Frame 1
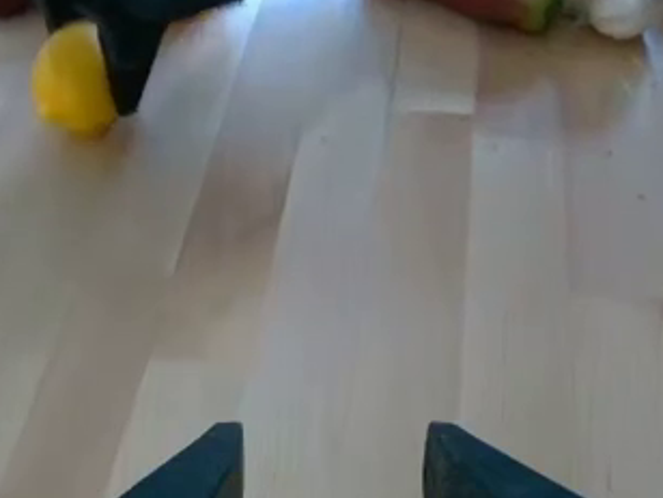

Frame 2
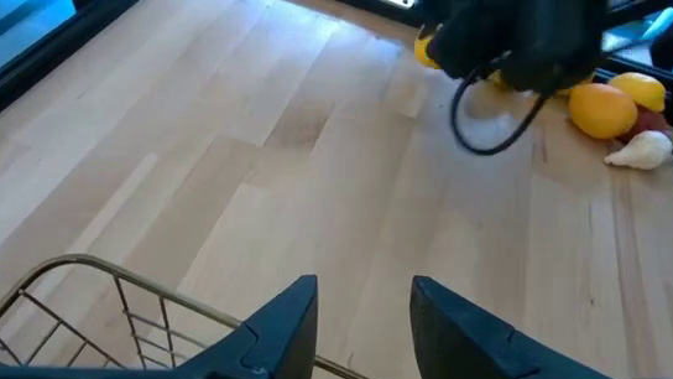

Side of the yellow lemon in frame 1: left.
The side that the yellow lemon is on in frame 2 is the right.
